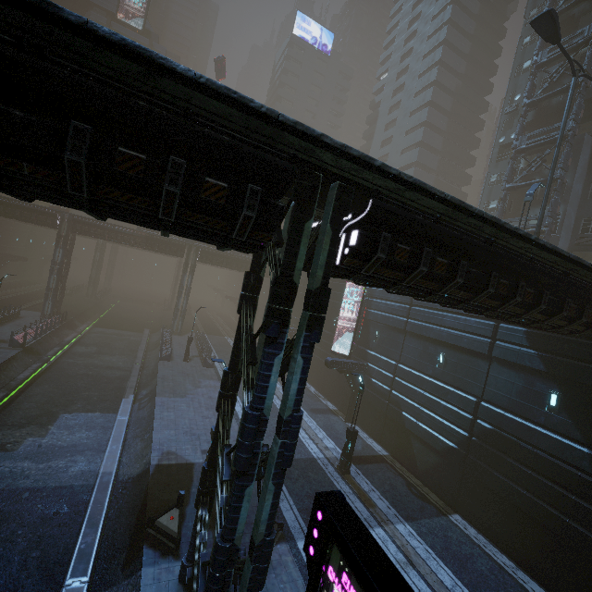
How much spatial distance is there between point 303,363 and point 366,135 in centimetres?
6154

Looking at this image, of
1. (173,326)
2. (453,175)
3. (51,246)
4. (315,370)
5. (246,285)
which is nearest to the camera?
(246,285)

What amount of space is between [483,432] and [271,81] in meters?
86.4

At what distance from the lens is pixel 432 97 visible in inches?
1704

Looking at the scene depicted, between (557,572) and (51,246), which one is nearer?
(557,572)

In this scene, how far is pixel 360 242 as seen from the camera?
6.59 metres

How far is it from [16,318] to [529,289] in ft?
140

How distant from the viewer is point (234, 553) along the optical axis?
6621 mm

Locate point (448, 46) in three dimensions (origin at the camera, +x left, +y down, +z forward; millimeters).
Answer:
(-22763, -37293, 44281)

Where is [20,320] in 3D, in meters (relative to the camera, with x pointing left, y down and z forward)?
(28.59, 2.55, 30.75)

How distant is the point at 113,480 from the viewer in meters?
12.9

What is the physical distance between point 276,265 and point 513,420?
1407cm

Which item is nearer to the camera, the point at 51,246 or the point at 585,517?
the point at 585,517

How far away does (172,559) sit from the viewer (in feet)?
31.8

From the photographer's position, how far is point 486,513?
14.2 metres

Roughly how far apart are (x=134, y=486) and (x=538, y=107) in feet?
139

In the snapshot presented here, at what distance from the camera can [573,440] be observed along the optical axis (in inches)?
474

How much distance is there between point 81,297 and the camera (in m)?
50.5

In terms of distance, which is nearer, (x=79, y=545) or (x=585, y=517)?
(x=79, y=545)

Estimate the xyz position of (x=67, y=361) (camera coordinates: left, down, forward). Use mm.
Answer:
(19992, 5718, 25953)

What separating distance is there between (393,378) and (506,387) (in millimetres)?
7402

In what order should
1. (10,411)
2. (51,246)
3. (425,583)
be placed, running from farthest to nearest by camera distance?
(51,246) → (10,411) → (425,583)

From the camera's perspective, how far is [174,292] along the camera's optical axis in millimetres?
56625
